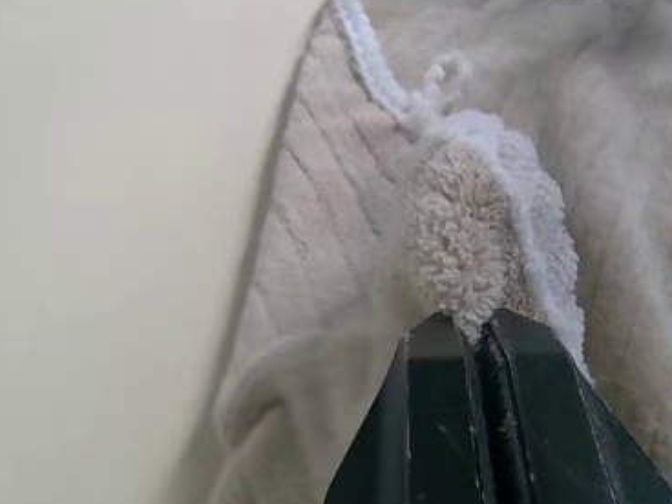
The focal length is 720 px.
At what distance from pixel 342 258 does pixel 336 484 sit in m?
0.145

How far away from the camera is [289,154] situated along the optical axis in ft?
0.821

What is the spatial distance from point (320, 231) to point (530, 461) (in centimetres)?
16.0

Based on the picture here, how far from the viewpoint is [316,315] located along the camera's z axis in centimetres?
19.6

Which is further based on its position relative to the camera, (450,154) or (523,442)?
(450,154)

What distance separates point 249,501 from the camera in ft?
0.523

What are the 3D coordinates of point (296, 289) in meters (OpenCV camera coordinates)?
(-0.011, 0.011, 0.204)

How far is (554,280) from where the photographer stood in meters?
0.103

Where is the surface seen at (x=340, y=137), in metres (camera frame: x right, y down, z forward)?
(0.002, -0.040, 0.253)

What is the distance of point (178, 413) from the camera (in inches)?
7.23

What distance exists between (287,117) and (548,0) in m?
0.135

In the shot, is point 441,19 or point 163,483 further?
point 441,19

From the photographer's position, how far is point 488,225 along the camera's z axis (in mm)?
104

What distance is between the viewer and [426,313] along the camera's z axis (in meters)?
0.098

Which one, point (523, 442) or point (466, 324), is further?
point (466, 324)

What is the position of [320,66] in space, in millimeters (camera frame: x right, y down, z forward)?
(-6, -75, 293)

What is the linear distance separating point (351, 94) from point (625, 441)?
22.4cm

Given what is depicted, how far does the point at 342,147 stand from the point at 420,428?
18.8 cm

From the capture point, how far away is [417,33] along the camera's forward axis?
0.995ft

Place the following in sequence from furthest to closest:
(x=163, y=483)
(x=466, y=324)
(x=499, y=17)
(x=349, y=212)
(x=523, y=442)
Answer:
(x=499, y=17) → (x=349, y=212) → (x=163, y=483) → (x=466, y=324) → (x=523, y=442)

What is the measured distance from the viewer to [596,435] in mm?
65

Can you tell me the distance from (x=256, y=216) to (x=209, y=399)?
7.0cm

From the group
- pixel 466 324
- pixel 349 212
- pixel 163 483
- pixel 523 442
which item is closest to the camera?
pixel 523 442
